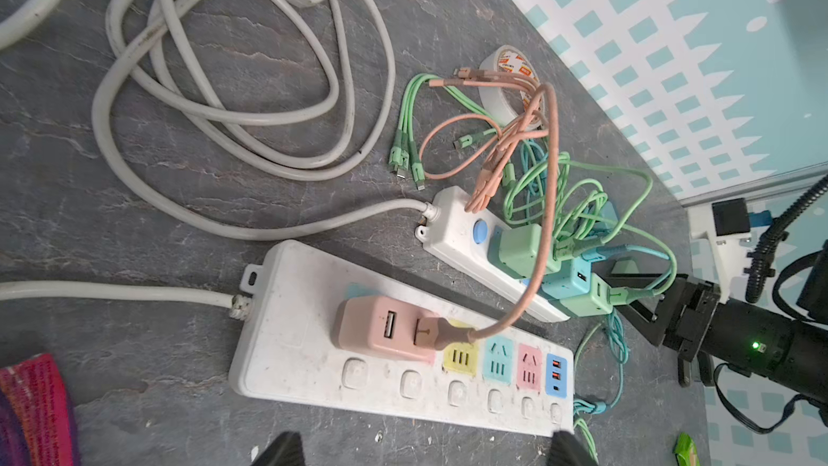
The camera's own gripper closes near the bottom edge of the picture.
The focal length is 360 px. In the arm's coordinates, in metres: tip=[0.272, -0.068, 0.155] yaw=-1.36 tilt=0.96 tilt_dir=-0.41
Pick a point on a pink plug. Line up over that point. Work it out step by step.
Pink plug: at (383, 331)
Spot straight below the gripper: (261, 401)
Offset right in the image ≈ 0.032 m
Offset up in the image ≈ 0.033 m
Image right, in the arm's axes = (cos(yaw), sin(yaw)) = (cos(-1.36), sin(-1.36)) = (0.209, -0.978)
Image up, in the arm's axes = (-sin(yaw), cos(yaw)) = (0.978, 0.209)
Move = offset right × image right + offset up × image up = 0.032 × (0.209, -0.978) + 0.033 × (0.978, 0.209) = (0.039, -0.024) m
Target = tip + move = (0.272, -0.068) + (0.039, -0.024) = (0.311, -0.092) m
Distance to move = √(0.039² + (-0.024)²) = 0.046 m
Lined up already (within 0.02 m)? 0.046 ≥ 0.02, so no
